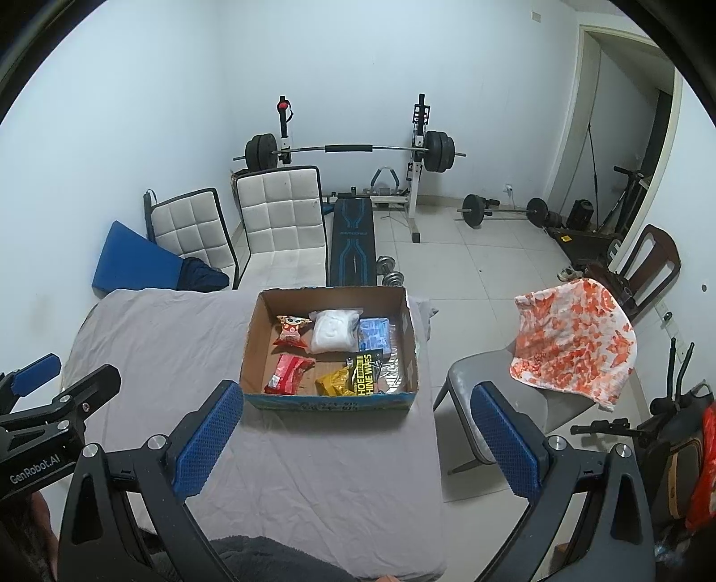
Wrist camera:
distance from camera to the surface at [434, 126]:
1.90 m
farther one between the surface at [156, 210] and the surface at [564, 258]:
The surface at [564, 258]
estimated depth of the surface at [261, 424]:
0.54 m
depth at the surface at [289, 82]:
1.57 m
distance camera to the surface at [493, 241]:
2.18 m
depth of the surface at [232, 228]:
2.14 m
